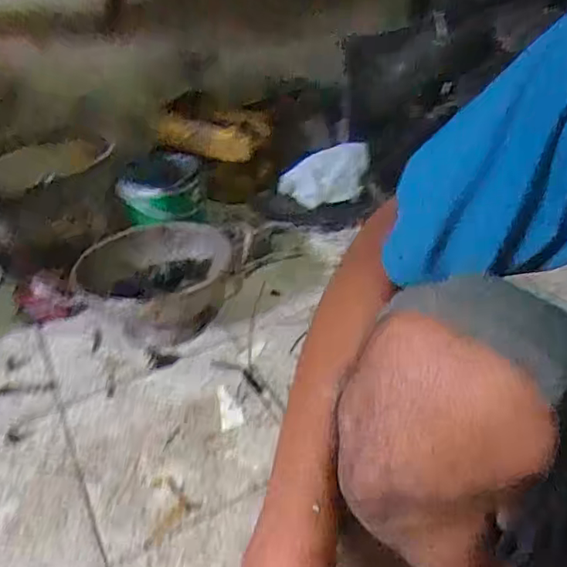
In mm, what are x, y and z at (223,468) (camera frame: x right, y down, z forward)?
(-84, 261, 822)

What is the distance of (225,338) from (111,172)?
398 mm

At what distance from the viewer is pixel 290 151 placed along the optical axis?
1454 millimetres

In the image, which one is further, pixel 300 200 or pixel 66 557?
pixel 300 200

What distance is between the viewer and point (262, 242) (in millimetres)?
1260

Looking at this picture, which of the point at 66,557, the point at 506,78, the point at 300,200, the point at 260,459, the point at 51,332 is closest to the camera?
the point at 506,78

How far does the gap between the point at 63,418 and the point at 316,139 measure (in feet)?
3.02

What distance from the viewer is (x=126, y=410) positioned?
0.91m

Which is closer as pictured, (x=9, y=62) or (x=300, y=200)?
(x=300, y=200)

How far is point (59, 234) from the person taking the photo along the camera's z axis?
3.949 feet

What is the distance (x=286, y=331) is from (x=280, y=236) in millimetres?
309

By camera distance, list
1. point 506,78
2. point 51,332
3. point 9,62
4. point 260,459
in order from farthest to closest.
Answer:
1. point 9,62
2. point 51,332
3. point 260,459
4. point 506,78

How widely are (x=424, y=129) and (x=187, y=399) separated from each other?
35.87 inches

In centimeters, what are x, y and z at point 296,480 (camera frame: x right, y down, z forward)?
(0.8, 11.3, 33.2)

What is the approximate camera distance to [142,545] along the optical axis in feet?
2.44

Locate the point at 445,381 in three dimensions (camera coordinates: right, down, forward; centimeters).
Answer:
(6.9, 4.2, 23.9)

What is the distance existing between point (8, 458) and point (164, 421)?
22.4 centimetres

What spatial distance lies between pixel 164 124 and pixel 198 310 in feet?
1.77

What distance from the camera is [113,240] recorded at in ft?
3.54

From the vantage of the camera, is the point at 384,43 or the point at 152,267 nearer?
the point at 152,267

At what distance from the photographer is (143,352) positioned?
101.9 cm

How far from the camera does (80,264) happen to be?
3.619 feet

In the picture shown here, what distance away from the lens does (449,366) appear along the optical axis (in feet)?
0.78
